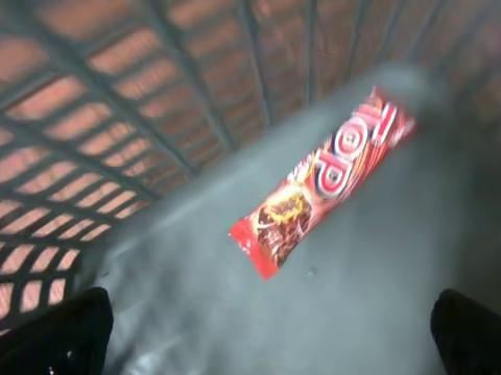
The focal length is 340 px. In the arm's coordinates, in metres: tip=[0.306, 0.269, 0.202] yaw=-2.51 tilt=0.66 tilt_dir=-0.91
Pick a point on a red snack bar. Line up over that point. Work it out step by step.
Red snack bar: at (323, 179)
Spot straight below the gripper: (273, 275)
Error right in the image ≈ 0.038 m
Error up in the image ≈ 0.075 m
Image right, in the arm's axes = (cos(yaw), sin(yaw)) = (cos(-2.51), sin(-2.51)) = (-0.807, -0.590)
Image up, in the arm's axes = (-sin(yaw), cos(yaw)) = (0.590, -0.807)
Move = error right × image right + error up × image up = 0.038 × (-0.807, -0.590) + 0.075 × (0.590, -0.807) = (0.014, -0.083) m
Target = tip + move = (0.306, 0.269) + (0.014, -0.083) = (0.320, 0.186) m
Distance to move = √(0.014² + (-0.083)²) = 0.084 m
Lined up to begin with (within 0.02 m)? 0.084 ≥ 0.02, so no
